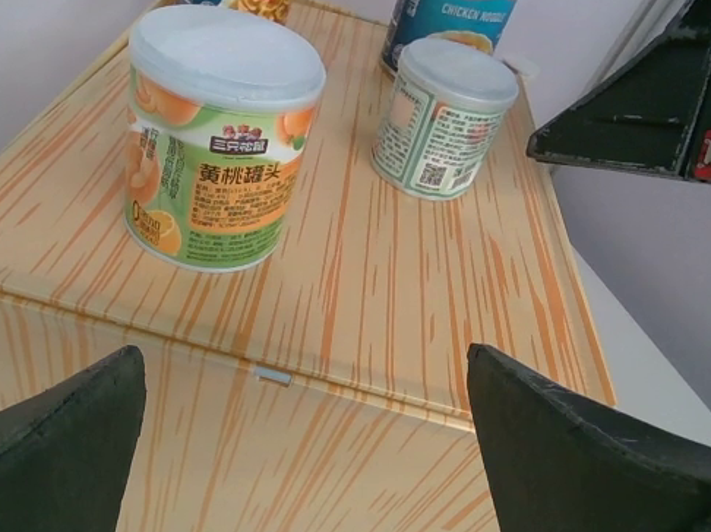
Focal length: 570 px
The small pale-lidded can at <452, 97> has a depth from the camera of 29 centimeters.
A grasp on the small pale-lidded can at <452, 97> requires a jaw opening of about 6 centimeters.
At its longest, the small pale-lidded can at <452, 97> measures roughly 9 centimeters.
